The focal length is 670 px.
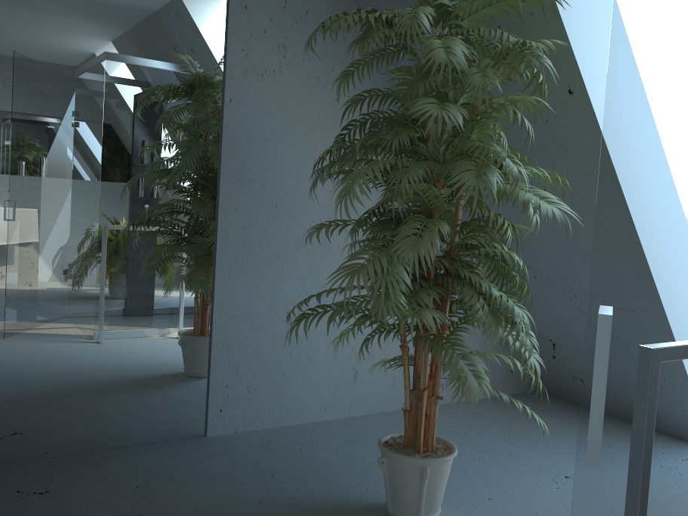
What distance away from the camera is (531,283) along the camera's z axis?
12.0 ft

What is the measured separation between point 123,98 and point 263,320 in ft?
3.88

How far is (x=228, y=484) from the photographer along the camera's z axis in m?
2.60

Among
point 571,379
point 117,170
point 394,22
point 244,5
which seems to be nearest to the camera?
point 394,22

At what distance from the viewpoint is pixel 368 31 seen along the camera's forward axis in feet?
7.11

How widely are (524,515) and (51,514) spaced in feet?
5.48

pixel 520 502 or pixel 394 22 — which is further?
pixel 520 502

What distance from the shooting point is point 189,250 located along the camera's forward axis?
299 centimetres

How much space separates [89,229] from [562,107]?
6.60ft

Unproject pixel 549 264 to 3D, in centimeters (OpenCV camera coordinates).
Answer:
(105, 3, 345)

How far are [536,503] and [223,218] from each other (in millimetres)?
1761

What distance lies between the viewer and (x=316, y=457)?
9.65ft

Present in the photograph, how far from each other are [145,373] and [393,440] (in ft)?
3.78

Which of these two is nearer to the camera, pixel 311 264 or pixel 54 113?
pixel 54 113

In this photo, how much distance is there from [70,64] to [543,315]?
2.71 meters

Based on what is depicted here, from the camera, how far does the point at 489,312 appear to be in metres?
2.15

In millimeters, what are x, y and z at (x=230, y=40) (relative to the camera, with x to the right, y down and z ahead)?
(-506, -971, 2979)

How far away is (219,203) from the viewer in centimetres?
303

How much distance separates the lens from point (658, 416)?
68cm

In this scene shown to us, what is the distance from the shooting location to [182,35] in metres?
2.88

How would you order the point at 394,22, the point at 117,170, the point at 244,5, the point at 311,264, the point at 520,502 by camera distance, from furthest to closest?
the point at 311,264, the point at 244,5, the point at 117,170, the point at 520,502, the point at 394,22

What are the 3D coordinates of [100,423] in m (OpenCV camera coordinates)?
(-1.03, 0.70, 2.85)

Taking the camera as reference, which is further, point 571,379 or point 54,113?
point 571,379
